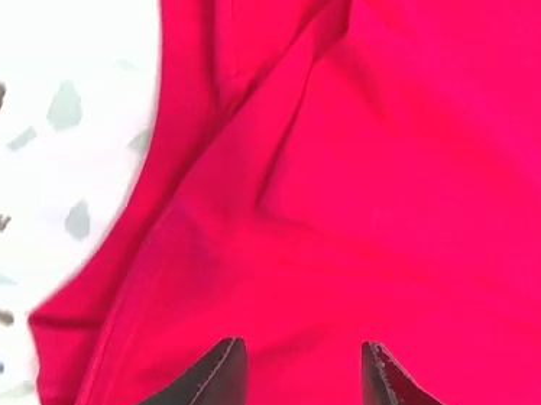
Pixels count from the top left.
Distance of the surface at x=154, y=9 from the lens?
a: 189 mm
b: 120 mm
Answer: a: 189 mm
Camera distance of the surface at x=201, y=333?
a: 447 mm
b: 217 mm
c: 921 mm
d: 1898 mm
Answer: b: 217 mm
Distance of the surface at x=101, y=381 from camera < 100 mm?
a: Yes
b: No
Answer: b: No
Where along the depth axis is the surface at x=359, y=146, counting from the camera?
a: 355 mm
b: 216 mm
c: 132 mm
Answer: b: 216 mm
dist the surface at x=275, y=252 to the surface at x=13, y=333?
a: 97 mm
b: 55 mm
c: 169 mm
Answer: a: 97 mm
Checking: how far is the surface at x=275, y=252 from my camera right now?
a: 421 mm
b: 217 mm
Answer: b: 217 mm
